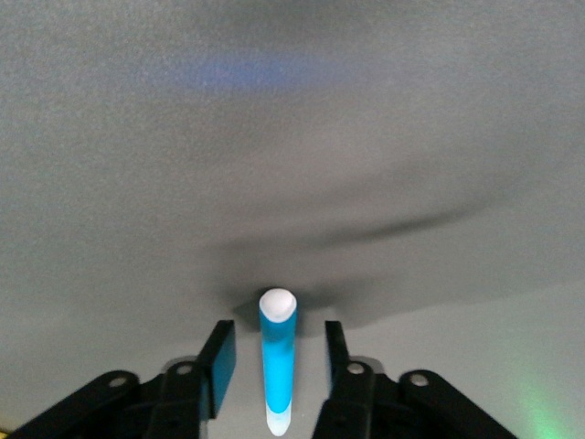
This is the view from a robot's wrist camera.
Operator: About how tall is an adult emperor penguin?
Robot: An adult emperor penguin is a little over 1 metre tall.
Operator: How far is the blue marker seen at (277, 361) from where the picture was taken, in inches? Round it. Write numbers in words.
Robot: Six inches
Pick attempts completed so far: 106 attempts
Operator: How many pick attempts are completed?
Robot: 106 attempts have been completed so far.
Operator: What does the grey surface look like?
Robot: It is grey with a fine, grainy look and some soft dark shadows.
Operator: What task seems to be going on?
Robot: Gripping an upright object
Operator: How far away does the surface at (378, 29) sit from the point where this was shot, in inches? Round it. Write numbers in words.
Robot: Three inches
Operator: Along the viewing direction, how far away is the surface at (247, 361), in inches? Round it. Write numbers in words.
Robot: Seven inches
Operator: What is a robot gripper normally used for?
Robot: It is used for grasping and holding objects.
